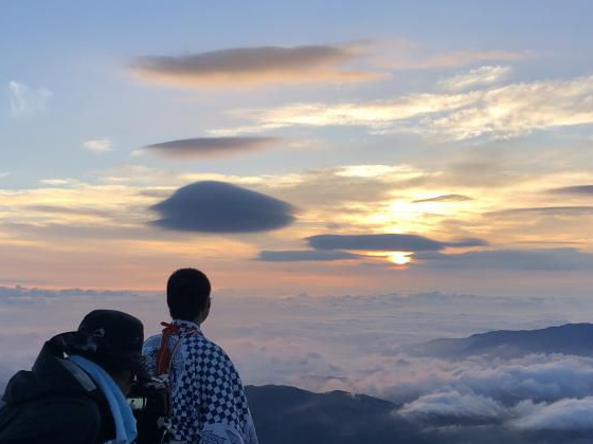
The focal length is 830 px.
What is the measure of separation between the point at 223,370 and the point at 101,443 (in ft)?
7.30

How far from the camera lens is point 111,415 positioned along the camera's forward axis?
502 cm

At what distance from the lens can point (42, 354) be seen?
5.07 m

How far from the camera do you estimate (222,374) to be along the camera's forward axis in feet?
24.0

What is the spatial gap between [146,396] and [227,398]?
74 cm

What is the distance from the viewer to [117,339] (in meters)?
5.28

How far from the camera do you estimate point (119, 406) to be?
507 cm

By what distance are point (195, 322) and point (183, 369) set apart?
0.54m

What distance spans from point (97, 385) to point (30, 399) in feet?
1.33

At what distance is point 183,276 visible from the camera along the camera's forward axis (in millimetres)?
7855

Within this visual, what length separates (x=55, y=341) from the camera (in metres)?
5.11

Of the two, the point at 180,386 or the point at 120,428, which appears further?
the point at 180,386

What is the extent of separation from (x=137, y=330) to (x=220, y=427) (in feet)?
6.93

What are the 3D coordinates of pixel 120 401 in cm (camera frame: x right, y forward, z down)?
(-110, 508, 112)

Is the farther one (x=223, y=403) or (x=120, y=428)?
(x=223, y=403)

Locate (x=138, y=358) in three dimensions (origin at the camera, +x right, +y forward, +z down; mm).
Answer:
(-1034, 5355, 901)

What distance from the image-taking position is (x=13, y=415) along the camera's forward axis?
480 centimetres

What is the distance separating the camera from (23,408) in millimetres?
4795

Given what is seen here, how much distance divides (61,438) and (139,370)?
767 millimetres

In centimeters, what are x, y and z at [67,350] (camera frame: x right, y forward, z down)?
(-143, 511, 81)
